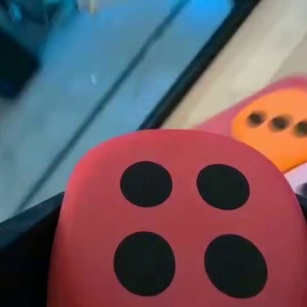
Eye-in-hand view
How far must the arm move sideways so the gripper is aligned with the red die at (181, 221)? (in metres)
0.001 meters to the right to line up with the red die at (181, 221).
